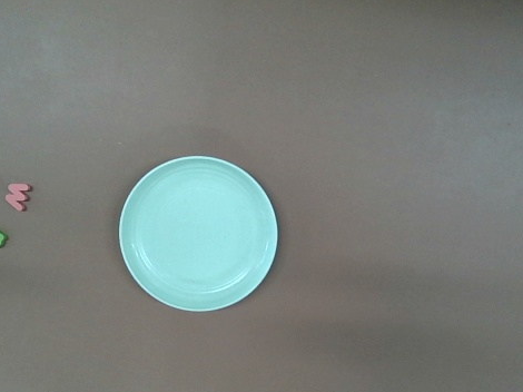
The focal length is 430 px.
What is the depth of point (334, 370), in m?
0.609
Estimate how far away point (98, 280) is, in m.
0.584
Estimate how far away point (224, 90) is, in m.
0.529
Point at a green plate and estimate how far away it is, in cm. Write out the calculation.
Position in the image: (198, 234)
Endpoints: (119, 233), (278, 233)
Apparent size = 278 - 119 = 159 px
Actual size ≈ 20.1 cm
Depth = focal length × actual size / apparent size = 430 × 20.1 / 159 = 54.4 cm
